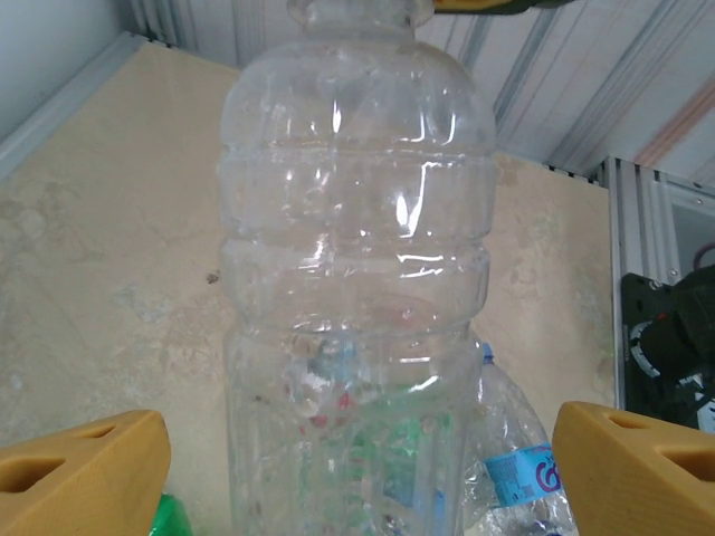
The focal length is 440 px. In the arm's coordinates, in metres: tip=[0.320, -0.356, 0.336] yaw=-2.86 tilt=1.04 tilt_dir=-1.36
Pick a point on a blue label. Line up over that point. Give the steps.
Blue label: pixel (526, 469)
Going straight down, the gripper lands at: (307, 514)
Error right in the picture ≈ 0.172 m
Error up in the picture ≈ 0.032 m
Picture right, in the arm's axes = (cos(yaw), sin(yaw)) = (cos(-2.86), sin(-2.86)) = (-0.961, -0.278)
Picture up, in the arm's axes = (-sin(yaw), cos(yaw)) = (0.278, -0.961)
Move = error right · picture right + error up · picture up = 0.172 · (-0.961, -0.278) + 0.032 · (0.278, -0.961) = (-0.156, -0.079) m
New position = tip + move = (0.320, -0.356) + (-0.156, -0.079) = (0.164, -0.435) m
Distance to move = √((-0.156)² + (-0.079)²) = 0.175 m
Lined up before the move (within 0.02 m)? 0.175 ≥ 0.02, so no
